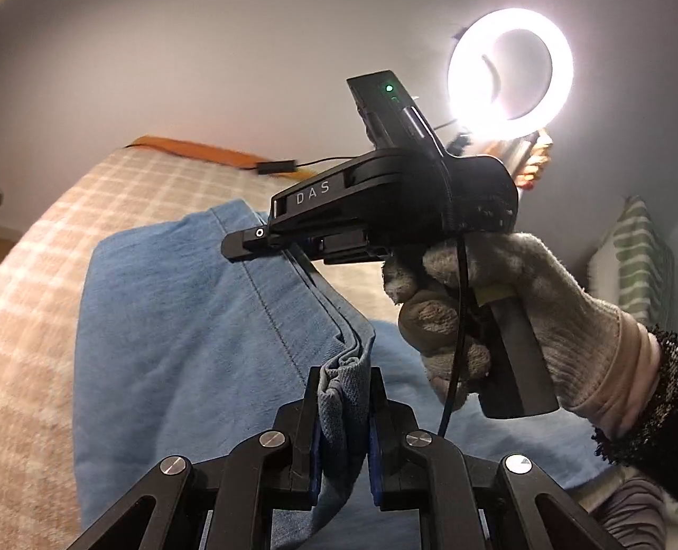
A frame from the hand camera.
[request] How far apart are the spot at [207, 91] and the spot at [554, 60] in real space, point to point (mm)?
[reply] ~593mm
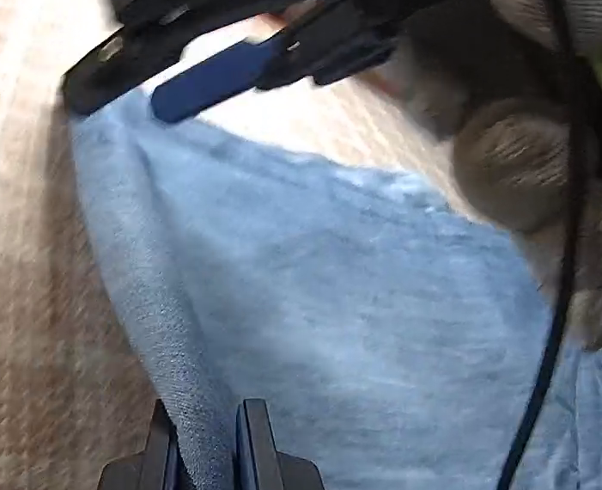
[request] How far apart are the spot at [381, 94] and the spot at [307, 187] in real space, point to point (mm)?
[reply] ~306mm
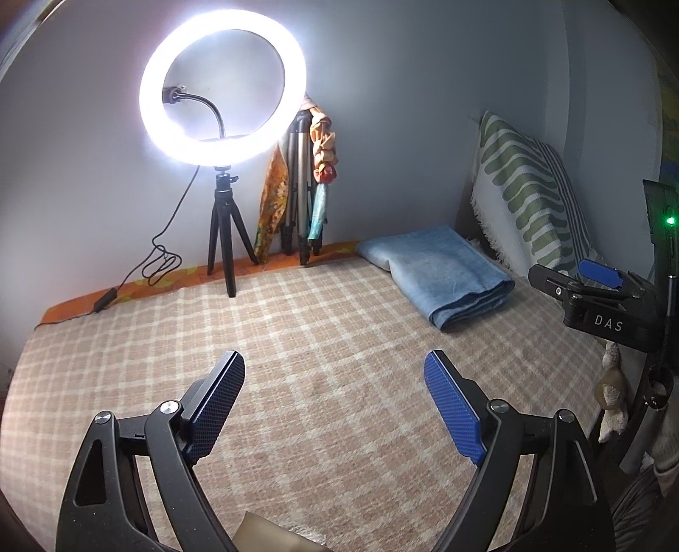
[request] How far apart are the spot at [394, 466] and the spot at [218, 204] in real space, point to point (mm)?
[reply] ~414mm
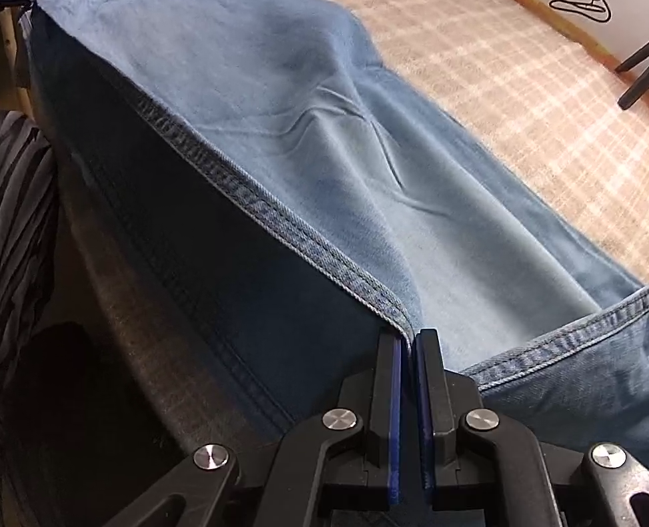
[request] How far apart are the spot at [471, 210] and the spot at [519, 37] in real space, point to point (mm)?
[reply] ~289mm
